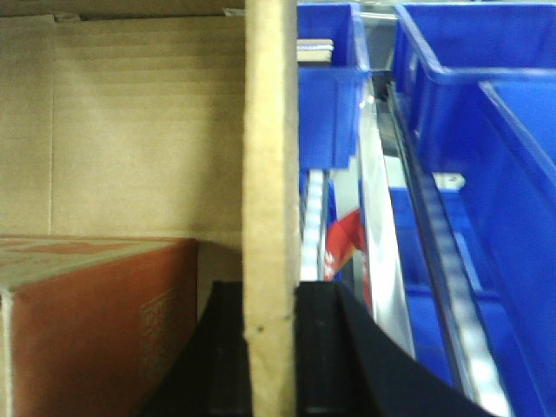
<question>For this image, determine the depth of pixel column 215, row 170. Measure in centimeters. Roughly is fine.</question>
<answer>26cm</answer>
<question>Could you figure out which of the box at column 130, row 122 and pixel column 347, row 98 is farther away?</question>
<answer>pixel column 347, row 98</answer>
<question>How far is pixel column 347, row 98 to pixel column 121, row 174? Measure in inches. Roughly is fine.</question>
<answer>17in</answer>
